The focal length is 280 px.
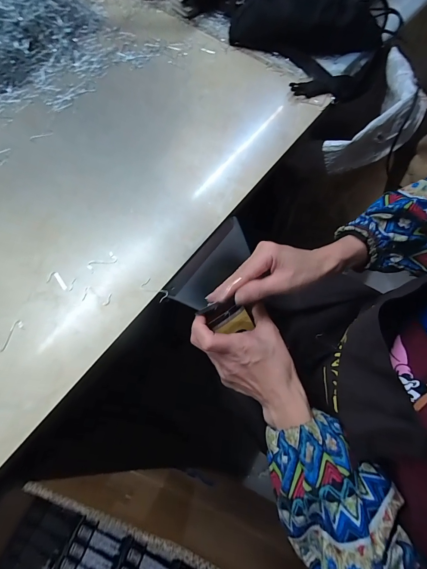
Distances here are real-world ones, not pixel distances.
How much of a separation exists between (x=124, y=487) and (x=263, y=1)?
30.47 inches

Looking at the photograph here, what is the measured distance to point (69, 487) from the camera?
37.1 centimetres

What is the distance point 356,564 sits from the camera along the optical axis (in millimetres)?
256

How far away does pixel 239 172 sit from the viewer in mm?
411

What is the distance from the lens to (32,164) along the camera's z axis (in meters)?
0.40

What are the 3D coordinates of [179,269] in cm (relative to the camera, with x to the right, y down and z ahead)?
(-4.4, -2.4, 36.8)

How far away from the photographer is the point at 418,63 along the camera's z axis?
1.04 m

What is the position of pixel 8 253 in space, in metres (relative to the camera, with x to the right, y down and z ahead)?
(-0.265, -0.046, 0.370)

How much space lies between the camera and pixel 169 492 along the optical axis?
473 mm

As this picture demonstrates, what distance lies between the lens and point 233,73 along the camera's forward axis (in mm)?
455

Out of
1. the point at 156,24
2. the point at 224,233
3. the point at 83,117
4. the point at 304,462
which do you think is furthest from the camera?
the point at 156,24

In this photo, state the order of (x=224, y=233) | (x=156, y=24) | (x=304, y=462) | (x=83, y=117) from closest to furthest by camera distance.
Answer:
1. (x=304, y=462)
2. (x=224, y=233)
3. (x=83, y=117)
4. (x=156, y=24)

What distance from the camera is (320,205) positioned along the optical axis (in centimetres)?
66.9

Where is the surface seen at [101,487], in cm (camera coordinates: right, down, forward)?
(-14.0, 24.7, 39.8)

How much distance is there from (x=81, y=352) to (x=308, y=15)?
606 mm

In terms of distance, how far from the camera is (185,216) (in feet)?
1.27

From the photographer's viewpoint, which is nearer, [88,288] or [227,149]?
[88,288]

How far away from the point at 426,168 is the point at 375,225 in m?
0.75

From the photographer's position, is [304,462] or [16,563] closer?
[304,462]

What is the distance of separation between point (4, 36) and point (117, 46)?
0.581ft

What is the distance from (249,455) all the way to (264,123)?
38.43 inches

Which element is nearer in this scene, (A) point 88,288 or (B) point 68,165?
(A) point 88,288

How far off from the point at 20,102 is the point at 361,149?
1.967 ft
